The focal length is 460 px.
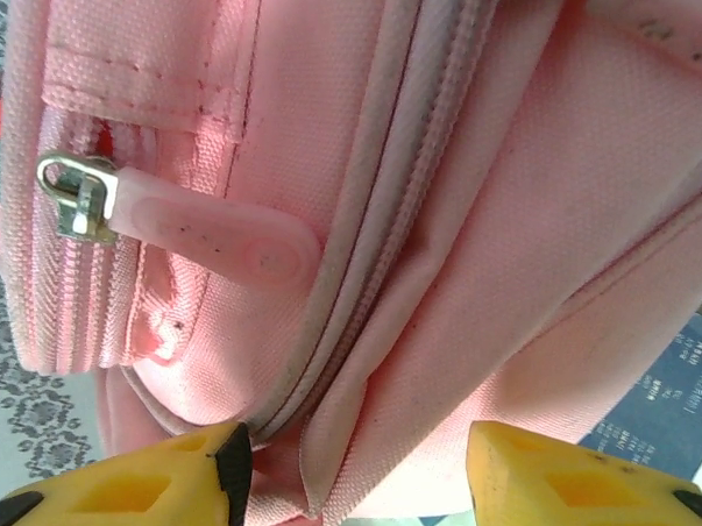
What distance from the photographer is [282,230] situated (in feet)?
0.323

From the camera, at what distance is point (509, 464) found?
0.071 m

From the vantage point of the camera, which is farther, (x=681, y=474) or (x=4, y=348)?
(x=4, y=348)

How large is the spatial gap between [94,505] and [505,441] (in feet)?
0.213

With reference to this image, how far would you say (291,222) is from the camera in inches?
3.91

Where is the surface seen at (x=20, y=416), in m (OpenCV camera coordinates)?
(-0.426, 0.197, 0.585)

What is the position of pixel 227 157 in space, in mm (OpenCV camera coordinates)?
(-28, -24, 106)

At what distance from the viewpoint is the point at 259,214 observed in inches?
3.88

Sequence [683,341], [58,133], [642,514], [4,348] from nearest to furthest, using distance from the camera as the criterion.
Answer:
1. [642,514]
2. [58,133]
3. [683,341]
4. [4,348]

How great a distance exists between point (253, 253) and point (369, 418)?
0.152ft

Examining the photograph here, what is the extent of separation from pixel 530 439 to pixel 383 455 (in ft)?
0.124

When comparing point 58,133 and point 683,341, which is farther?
point 683,341

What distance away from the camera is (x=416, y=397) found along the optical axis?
10.3cm

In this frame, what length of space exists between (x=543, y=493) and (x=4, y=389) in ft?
2.361

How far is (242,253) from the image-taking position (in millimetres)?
100

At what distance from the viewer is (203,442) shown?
79mm

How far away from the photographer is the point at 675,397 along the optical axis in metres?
0.182

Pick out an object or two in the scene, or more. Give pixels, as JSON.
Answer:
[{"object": "metal slider", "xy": [70, 196]}]
